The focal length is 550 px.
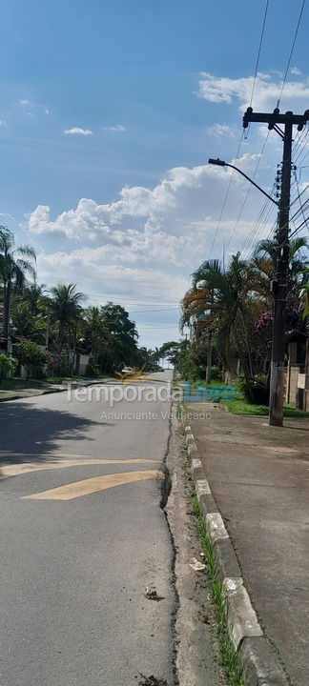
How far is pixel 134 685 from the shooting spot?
122 inches

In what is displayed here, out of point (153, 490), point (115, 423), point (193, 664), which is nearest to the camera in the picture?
point (193, 664)

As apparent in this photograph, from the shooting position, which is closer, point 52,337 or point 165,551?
point 165,551

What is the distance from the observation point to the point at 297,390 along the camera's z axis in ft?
72.0

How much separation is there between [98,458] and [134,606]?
580cm

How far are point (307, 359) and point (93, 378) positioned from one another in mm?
36359

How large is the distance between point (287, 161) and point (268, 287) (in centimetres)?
826

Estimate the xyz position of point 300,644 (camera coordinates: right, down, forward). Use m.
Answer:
(0.90, 1.85, 3.37)

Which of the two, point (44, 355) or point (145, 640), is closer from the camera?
point (145, 640)

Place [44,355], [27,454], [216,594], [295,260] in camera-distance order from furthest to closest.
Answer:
[44,355]
[295,260]
[27,454]
[216,594]

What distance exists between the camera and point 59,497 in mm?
6945

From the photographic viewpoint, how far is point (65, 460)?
31.1ft

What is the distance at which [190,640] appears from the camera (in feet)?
12.3

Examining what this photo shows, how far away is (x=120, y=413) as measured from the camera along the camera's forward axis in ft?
61.9

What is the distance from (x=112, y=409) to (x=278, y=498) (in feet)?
43.4

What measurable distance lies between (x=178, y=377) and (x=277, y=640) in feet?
209

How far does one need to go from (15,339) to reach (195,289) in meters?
21.9

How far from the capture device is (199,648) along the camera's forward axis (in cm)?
365

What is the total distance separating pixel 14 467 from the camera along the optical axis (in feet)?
28.2

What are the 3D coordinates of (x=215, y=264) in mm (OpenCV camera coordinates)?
(2256, -2931, 20438)

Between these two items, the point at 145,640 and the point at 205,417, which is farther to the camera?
the point at 205,417

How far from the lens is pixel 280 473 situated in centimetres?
897

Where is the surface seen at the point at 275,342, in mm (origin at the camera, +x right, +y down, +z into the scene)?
(3431, -14, 15602)
